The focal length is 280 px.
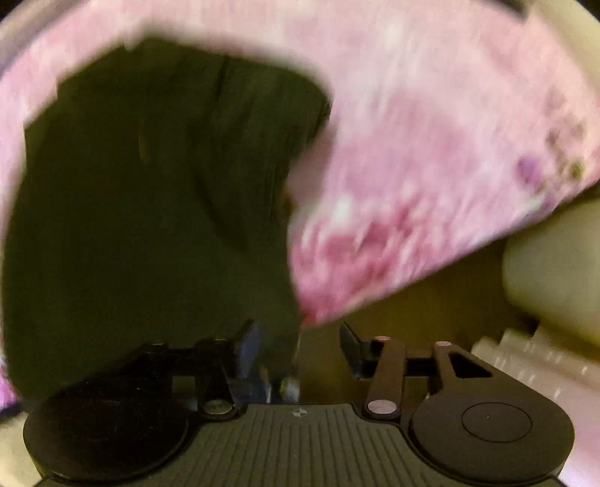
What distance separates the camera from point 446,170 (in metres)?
0.27

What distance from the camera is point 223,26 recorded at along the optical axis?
0.895 feet

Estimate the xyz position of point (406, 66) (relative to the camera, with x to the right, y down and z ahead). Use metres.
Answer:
(0.140, -0.243, 0.273)

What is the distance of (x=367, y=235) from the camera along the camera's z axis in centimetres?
27.4

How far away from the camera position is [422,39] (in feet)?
0.89

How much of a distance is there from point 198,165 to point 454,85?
33.2 centimetres

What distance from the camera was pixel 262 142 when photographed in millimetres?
243

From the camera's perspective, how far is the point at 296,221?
27.6 cm

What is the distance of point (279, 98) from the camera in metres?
0.24

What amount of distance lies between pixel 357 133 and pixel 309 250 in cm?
13.7

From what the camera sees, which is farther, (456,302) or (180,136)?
(456,302)

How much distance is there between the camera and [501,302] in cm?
79.2

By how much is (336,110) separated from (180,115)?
0.17 metres

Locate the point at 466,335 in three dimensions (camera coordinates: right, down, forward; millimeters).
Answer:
(576, 261, 794)

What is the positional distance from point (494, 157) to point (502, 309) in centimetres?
78.1

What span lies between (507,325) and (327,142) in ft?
3.21

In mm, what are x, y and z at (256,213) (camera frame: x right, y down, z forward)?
(-36, -41, 249)

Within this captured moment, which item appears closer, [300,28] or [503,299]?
[300,28]

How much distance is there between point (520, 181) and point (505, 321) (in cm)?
77.7

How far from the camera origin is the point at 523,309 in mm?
727

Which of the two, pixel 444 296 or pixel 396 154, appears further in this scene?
pixel 444 296
